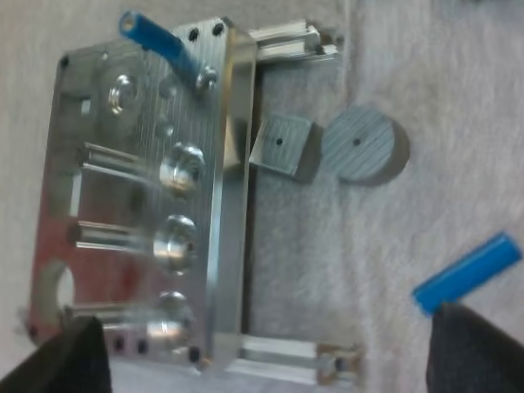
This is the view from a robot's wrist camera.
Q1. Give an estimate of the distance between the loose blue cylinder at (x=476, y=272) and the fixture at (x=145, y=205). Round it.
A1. about 9 inches

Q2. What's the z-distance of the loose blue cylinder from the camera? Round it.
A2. about 13 inches

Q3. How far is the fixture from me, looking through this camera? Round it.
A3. about 16 inches

